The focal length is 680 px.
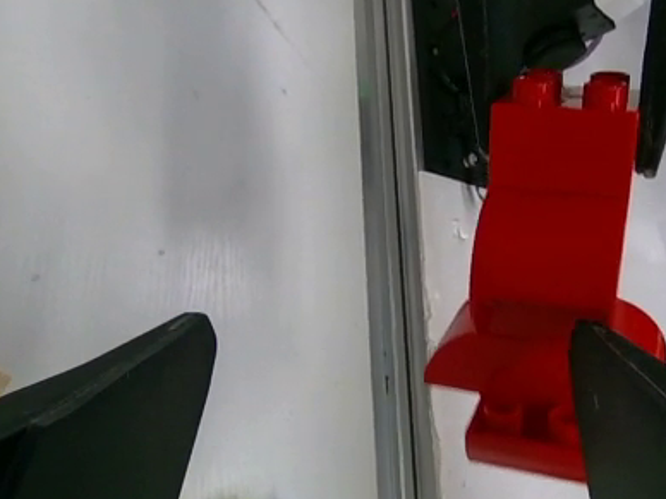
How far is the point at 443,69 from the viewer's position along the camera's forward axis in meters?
0.517

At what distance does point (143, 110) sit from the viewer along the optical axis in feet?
1.269

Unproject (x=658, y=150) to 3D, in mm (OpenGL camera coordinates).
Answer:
(73, 23, -145)

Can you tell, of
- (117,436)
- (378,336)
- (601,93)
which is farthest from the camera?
(378,336)

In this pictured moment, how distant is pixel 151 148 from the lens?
384 mm

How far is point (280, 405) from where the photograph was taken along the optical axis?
1.269ft

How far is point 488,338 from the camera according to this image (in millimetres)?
164

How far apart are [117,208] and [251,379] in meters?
0.116

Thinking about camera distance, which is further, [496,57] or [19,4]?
[19,4]

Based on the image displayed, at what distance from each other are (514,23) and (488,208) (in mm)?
49

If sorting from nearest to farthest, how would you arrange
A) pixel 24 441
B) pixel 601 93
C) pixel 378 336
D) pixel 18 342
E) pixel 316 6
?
pixel 24 441
pixel 601 93
pixel 18 342
pixel 378 336
pixel 316 6

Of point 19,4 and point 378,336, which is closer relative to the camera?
point 19,4

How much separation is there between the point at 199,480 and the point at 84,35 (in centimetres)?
24.4

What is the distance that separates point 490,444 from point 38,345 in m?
0.239

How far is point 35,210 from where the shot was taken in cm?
34.2

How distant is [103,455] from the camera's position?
10.5 cm

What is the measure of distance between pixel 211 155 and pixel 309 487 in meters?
0.199

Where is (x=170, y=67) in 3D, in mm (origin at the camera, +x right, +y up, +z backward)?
(-93, 105, -404)

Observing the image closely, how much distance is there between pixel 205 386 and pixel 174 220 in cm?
23.9

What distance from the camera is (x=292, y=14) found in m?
0.468

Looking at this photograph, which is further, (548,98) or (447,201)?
(447,201)

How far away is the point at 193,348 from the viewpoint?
144 mm

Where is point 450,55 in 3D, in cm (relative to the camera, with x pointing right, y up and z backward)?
(9.2, 15.1, -52.0)
